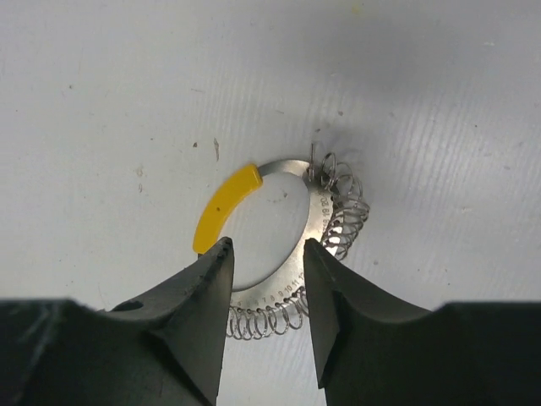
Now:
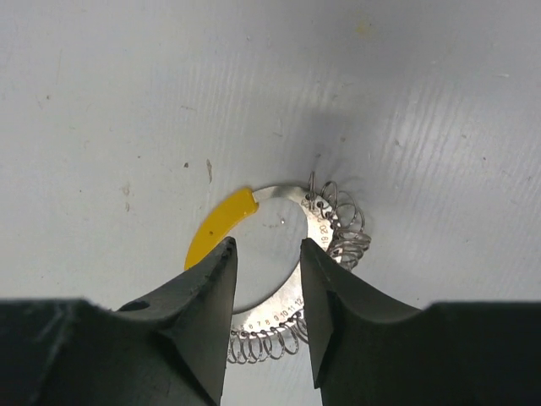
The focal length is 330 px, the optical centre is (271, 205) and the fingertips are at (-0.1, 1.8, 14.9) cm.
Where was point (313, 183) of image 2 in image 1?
[313, 155]
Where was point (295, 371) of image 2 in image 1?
[300, 348]
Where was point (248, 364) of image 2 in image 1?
[254, 341]
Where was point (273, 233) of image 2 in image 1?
[277, 207]
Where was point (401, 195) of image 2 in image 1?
[398, 166]
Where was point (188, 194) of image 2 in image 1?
[197, 173]
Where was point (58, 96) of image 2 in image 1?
[80, 85]
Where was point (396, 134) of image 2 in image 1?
[392, 107]
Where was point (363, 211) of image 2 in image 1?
[361, 182]
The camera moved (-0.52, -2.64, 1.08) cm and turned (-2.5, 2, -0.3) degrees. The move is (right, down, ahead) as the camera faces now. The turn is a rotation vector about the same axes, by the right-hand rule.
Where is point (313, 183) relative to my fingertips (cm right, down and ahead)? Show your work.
Same point in image 1: (313, 155)
Lens distortion: small
With the camera's turn undone = (313, 155) rotated by (2.5, -2, 0.3) degrees = (302, 141)
Shift in y = 141 - 183 = -42 px
Pixels from centre = 141 - 205 = -64 px
Depth = (focal length * move down - pixels from centre * move ahead) / shift = (330 * (-2.64) - (-64) * 1.08) / (-42) = (-871.2 - (-69.12)) / (-42) = -802.08 / (-42) = 19.1 cm
Right of the camera = (x - centre x) * depth / focal length = (313 - 271) * 19.1 / 330 = 2.4 cm
Down from the camera = (y - centre y) * depth / focal length = (183 - 205) * 19.1 / 330 = -1.3 cm
From the fingertips = (right, down, depth) - fingertips = (2.4, -1.3, 19.1) - (-0.1, 1.8, 14.9) = (2.5, -3.1, 4.2) cm
Would closing now pinch that exact spot? no
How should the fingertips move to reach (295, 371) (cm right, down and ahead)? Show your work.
Same point in image 1: (300, 348)
Lens distortion: small
With the camera's turn undone = (300, 348) rotated by (2.5, -2, 0.3) degrees = (287, 331)
Shift in y = 331 - 371 = -40 px
Pixels from centre = 331 - 205 = 126 px
Depth = (focal length * move down - pixels from centre * move ahead) / shift = (330 * (-2.64) - 126 * 1.08) / (-40) = (-871.2 - 136.08) / (-40) = -1007.28 / (-40) = 25.2 cm
Right of the camera = (x - centre x) * depth / focal length = (295 - 271) * 25.2 / 330 = 1.8 cm
Down from the camera = (y - centre y) * depth / focal length = (371 - 205) * 25.2 / 330 = 12.7 cm
From the fingertips = (right, down, depth) - fingertips = (1.8, 12.7, 25.2) - (-0.1, 1.8, 14.9) = (1.9, 10.9, 10.3) cm
Would closing now pinch that exact spot? no
